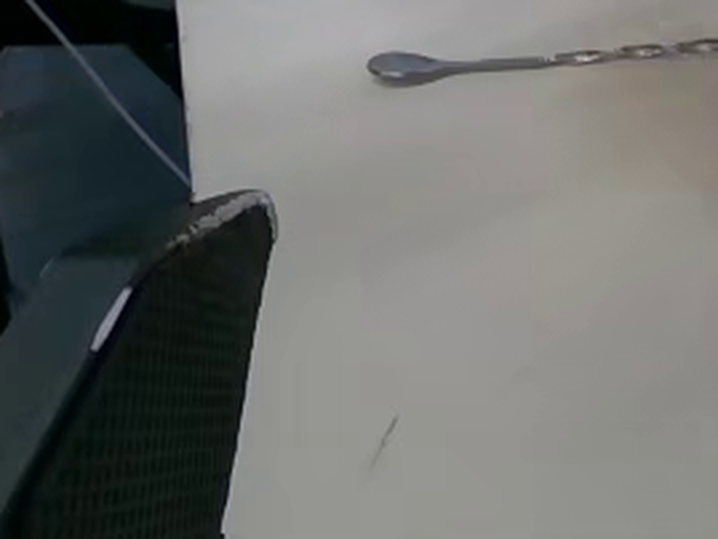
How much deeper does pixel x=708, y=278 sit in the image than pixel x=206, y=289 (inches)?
7.9
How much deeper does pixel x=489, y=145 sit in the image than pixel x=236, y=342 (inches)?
9.8
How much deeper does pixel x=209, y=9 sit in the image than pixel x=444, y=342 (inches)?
5.3
